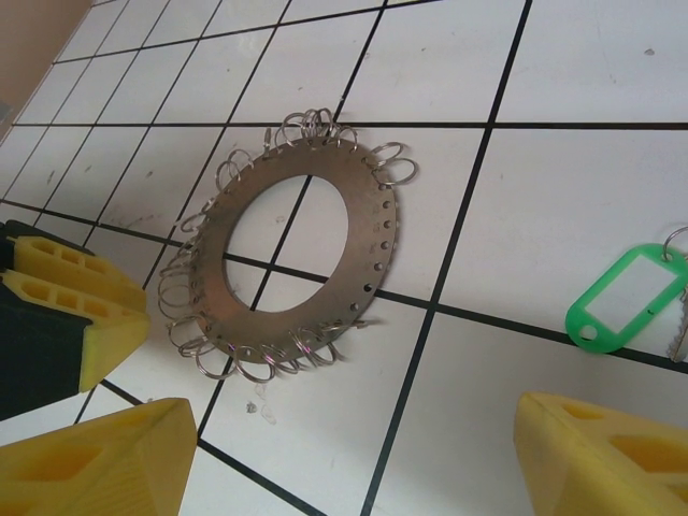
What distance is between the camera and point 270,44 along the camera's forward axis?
34.1cm

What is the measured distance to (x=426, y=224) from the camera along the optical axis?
0.210 m

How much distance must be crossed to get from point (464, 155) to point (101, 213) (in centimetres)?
29.9

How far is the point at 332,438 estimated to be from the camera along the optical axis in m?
0.188

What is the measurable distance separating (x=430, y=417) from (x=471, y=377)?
2.3 centimetres

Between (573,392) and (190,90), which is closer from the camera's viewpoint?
(573,392)

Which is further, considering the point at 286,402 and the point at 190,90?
the point at 190,90

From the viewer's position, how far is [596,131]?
19.0 centimetres

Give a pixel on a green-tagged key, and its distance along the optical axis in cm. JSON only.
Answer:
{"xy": [629, 296], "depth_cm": 15.7}

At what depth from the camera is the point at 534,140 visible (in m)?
0.202

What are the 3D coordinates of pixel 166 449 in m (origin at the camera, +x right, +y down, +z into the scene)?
(-0.034, 0.036, 0.081)

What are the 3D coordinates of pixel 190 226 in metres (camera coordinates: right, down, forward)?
(-0.106, -0.025, 0.294)

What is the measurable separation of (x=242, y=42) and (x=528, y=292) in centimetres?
32.0

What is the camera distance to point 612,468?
0.061 meters

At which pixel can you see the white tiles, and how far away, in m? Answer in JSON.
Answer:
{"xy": [290, 247], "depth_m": 0.244}

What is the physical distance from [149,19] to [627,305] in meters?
0.540

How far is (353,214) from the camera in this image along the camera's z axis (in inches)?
9.10

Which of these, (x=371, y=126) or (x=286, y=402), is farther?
(x=371, y=126)

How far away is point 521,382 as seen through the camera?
16.4 cm
